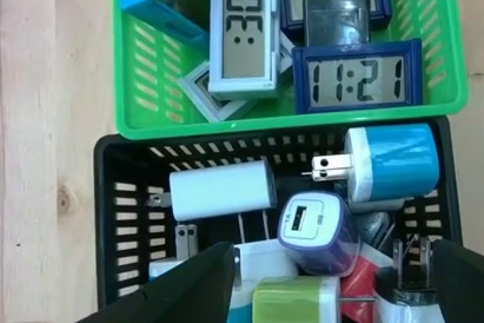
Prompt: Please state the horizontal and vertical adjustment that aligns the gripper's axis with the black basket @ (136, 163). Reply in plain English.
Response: 3.5 inches left and 0.2 inches up in the end effector's frame.

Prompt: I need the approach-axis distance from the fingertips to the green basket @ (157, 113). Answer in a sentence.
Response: The green basket @ (157, 113) is 3.7 inches ahead.

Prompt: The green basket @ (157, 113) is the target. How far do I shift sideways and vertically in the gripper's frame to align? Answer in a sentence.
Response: In the gripper's frame, pointing the fingers straight at the green basket @ (157, 113) calls for a shift of 3.2 inches left and 1.0 inches up.

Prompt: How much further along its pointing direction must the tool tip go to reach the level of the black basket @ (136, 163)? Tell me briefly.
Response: 3.0 inches ahead.

